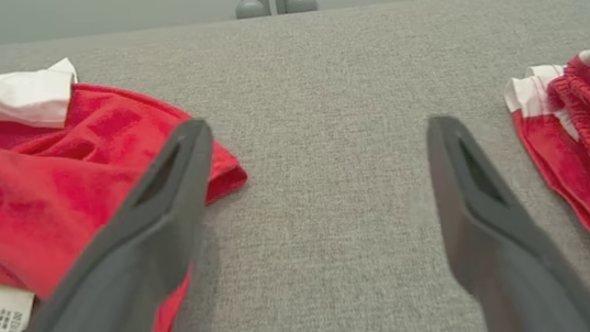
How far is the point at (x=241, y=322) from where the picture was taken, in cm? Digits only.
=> 20.9
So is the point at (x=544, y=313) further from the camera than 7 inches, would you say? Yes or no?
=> no
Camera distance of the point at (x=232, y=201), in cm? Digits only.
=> 25.1
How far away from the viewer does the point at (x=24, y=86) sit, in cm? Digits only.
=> 26.5
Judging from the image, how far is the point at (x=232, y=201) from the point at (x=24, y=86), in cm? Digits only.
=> 12.0
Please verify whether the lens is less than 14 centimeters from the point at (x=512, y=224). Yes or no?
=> yes
